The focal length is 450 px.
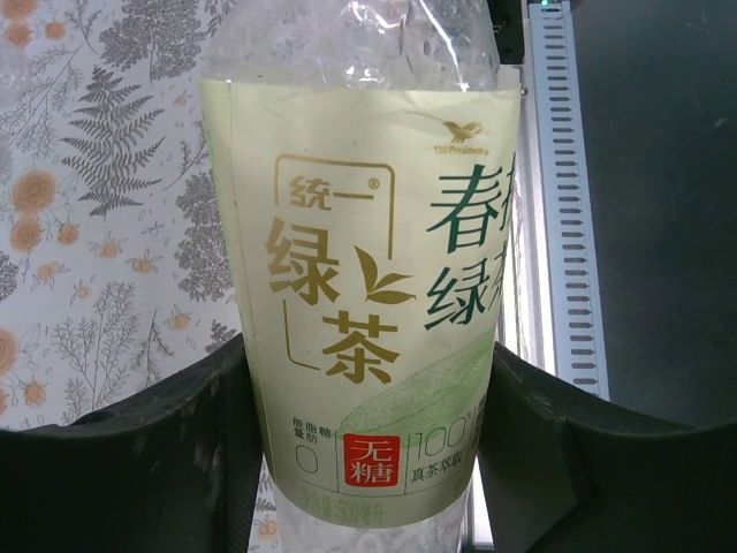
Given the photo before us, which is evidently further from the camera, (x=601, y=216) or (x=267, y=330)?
(x=601, y=216)

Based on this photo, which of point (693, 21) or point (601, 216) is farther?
point (693, 21)

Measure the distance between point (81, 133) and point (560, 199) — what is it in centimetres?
44.8

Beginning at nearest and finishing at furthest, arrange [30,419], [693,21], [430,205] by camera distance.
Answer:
[430,205], [30,419], [693,21]

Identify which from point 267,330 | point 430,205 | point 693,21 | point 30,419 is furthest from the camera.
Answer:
point 693,21

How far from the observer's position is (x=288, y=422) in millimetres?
98

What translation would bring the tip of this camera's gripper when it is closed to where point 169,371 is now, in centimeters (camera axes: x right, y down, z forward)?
(-16.2, 5.9, 22.3)

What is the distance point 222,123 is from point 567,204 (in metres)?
0.378

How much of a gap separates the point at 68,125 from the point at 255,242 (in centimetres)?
45.9

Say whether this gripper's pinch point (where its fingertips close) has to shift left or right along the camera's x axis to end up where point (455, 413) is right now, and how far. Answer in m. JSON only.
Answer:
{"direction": "right", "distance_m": 0.017}

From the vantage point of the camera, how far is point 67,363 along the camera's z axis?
37.7cm

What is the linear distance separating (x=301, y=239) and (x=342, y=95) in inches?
0.94

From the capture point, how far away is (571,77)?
420 mm

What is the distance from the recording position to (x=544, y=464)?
76 millimetres

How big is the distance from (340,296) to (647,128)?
0.442 metres

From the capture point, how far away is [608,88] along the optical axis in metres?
0.416

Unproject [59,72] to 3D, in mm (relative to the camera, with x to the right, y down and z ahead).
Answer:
(-302, -203, 442)

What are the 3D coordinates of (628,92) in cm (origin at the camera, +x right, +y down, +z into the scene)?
(24.5, -17.1, 41.4)

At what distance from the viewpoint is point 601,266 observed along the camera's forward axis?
379 millimetres

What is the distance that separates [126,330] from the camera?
38.2cm

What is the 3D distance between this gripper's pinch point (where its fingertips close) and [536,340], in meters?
0.261

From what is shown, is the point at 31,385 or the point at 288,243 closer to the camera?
the point at 288,243

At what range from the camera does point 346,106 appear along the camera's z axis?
6.3 cm

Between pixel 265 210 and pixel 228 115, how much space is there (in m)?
0.016

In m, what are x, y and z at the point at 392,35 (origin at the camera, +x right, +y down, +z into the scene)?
(0.004, -0.036, 0.067)

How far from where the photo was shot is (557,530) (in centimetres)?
7.2

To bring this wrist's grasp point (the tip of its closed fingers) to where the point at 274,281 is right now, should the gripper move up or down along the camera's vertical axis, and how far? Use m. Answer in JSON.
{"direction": "up", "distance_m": 0.018}
